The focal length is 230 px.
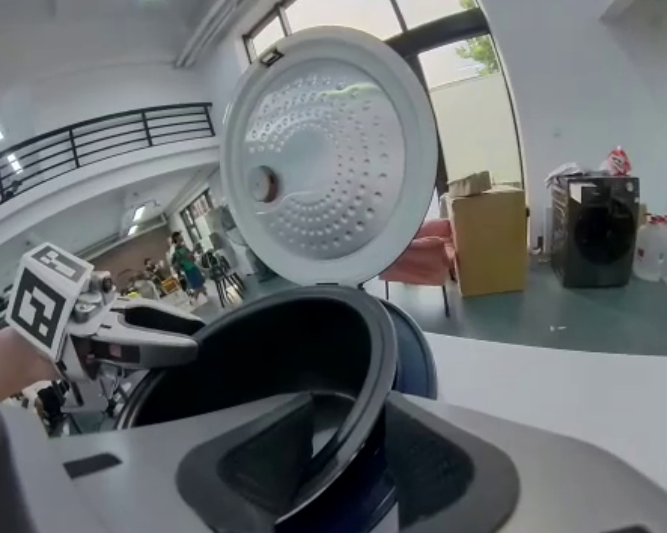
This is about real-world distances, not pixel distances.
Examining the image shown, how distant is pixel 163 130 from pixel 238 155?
15.133 feet

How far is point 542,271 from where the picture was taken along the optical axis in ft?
5.241

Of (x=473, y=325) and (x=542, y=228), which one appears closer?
(x=473, y=325)

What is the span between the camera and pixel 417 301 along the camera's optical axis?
1.857m

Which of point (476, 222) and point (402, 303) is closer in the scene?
point (476, 222)

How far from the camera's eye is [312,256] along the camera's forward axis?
9.82 inches

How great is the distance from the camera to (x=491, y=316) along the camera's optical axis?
1.372 metres

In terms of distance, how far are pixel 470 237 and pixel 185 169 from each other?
430.8cm

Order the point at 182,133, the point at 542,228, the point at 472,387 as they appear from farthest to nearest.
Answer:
the point at 182,133, the point at 542,228, the point at 472,387

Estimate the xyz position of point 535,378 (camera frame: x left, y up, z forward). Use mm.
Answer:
(-298, -163, 240)

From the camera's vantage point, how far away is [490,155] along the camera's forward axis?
6.916ft

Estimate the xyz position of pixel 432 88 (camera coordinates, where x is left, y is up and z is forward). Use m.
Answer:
(-1.107, 2.096, 2.136)

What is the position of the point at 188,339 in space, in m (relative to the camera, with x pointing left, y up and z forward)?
(0.141, -0.068, 0.194)

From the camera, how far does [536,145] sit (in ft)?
5.286

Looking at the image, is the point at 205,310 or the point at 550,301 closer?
the point at 550,301

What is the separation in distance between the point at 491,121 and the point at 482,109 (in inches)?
6.56

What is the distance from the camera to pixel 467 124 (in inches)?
82.97

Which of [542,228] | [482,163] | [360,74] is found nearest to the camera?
[360,74]

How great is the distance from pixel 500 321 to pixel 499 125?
2.127 metres

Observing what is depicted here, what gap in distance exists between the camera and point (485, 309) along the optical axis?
146.3cm

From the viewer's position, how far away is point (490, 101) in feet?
6.081

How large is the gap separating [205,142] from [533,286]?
5.006m

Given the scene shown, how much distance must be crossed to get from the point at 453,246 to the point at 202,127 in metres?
4.689
